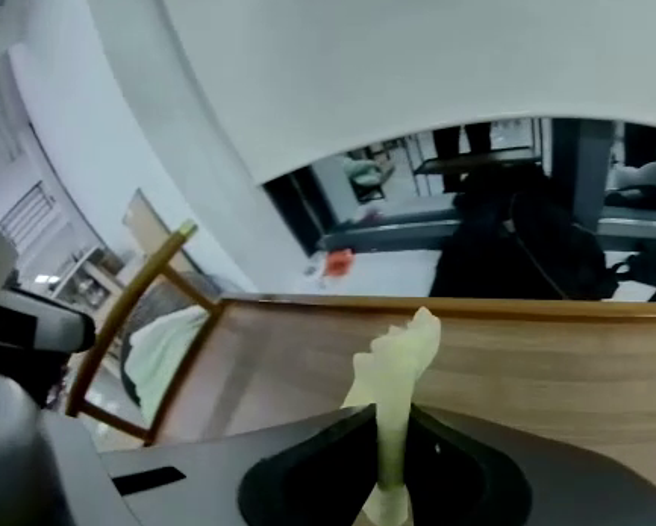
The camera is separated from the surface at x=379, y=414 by 3.4 inches.
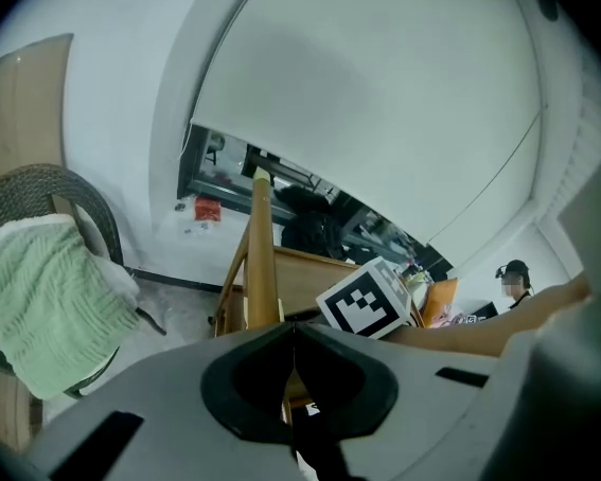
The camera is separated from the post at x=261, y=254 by 5.8 inches.
